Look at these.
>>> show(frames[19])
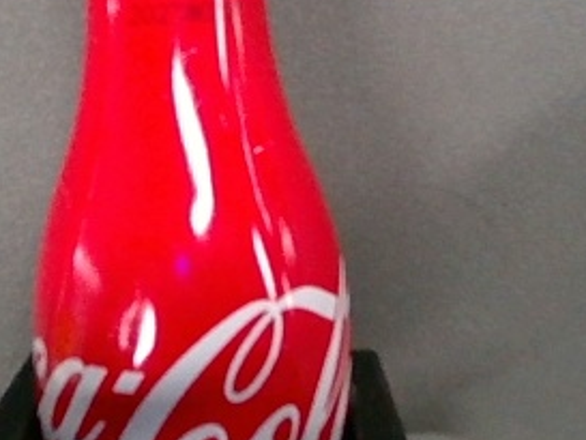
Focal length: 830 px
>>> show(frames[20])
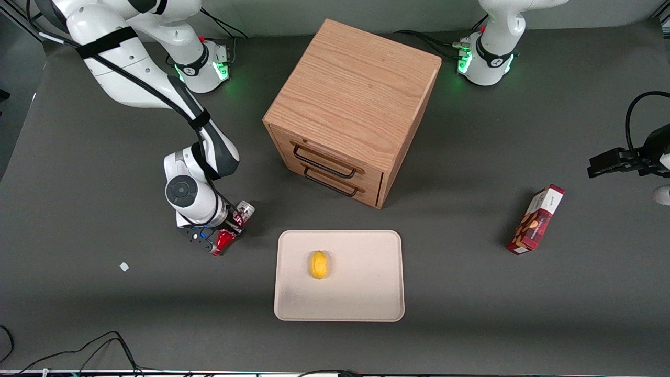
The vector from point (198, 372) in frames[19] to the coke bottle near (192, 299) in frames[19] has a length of 0.9 cm.
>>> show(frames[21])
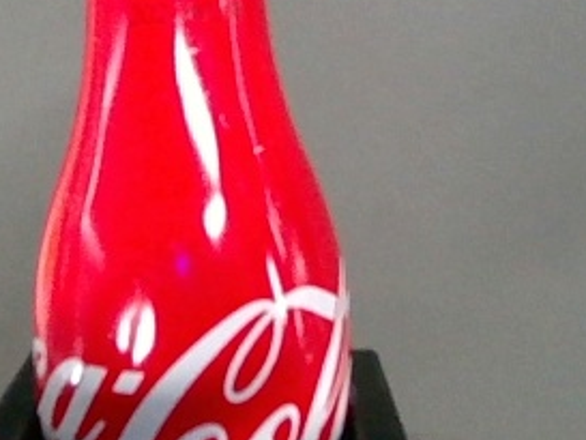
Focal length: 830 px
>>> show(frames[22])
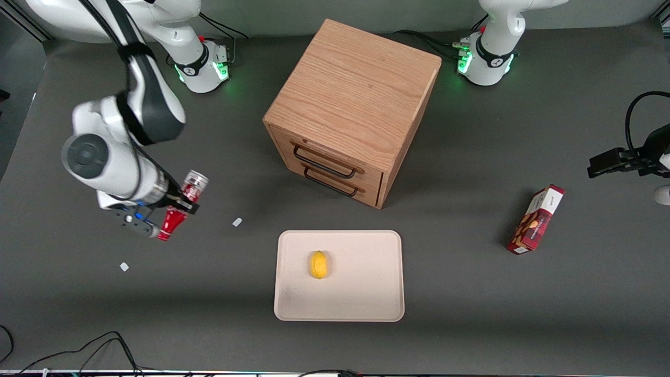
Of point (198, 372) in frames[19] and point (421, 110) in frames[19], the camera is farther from point (421, 110) in frames[19].
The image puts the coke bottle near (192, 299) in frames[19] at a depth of 10.9 cm.
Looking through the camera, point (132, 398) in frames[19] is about 11.1 cm away.
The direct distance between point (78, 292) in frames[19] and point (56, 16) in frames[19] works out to 6.2 cm.
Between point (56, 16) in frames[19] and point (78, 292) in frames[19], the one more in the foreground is point (78, 292) in frames[19].
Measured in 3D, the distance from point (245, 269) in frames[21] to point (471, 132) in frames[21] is 31.4 cm.
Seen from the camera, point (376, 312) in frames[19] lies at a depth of 16.9 cm.
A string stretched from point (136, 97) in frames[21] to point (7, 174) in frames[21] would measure 29.1 cm.
